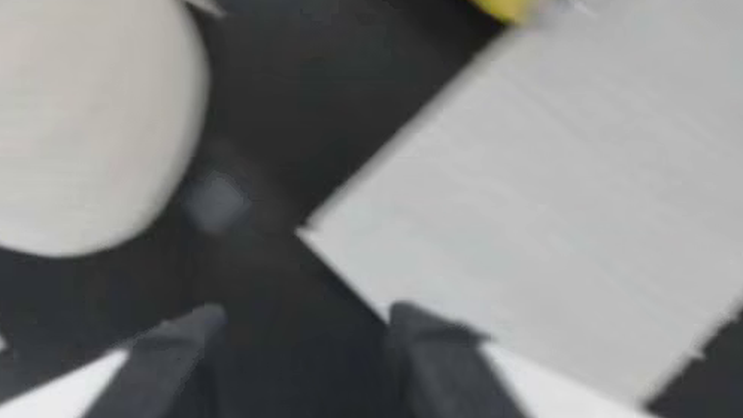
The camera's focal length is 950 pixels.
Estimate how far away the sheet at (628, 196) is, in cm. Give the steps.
Physical size ≈ 13.9 cm
Opposite edges: (490, 49), (736, 310)
Size in pixels = sqrt((736 - 490)^2 + (310 - 49)^2) = 359 px
Distance from the camera = focal length * physical size / size in pixels = 950 * 13.9 / 359 = 36.8 cm
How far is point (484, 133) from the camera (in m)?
0.37
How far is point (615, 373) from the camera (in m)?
0.34
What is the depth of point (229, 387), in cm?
35.9
